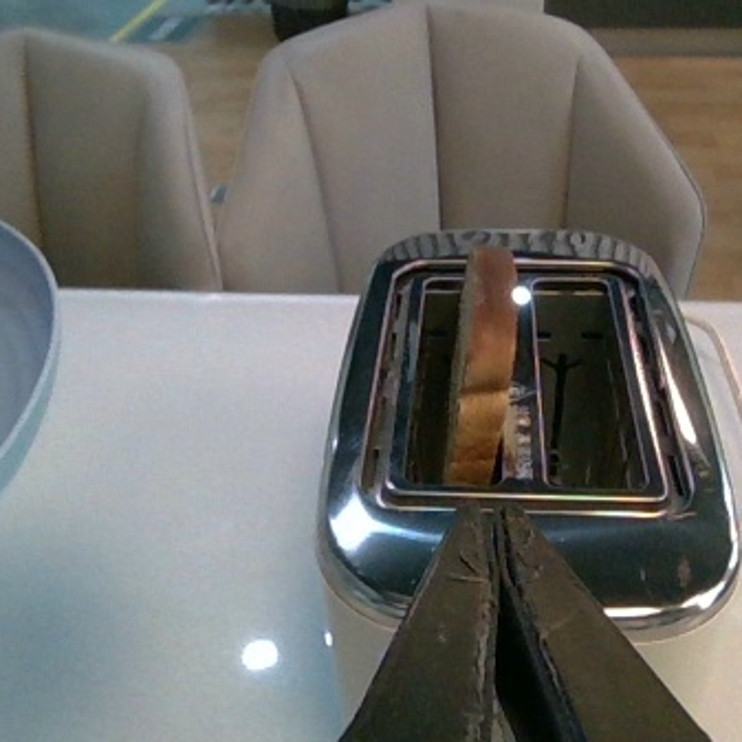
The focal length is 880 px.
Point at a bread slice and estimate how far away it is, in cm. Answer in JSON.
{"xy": [483, 368], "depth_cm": 33.6}
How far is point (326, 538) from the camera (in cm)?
30.5
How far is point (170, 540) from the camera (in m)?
0.550
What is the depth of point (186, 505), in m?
0.575
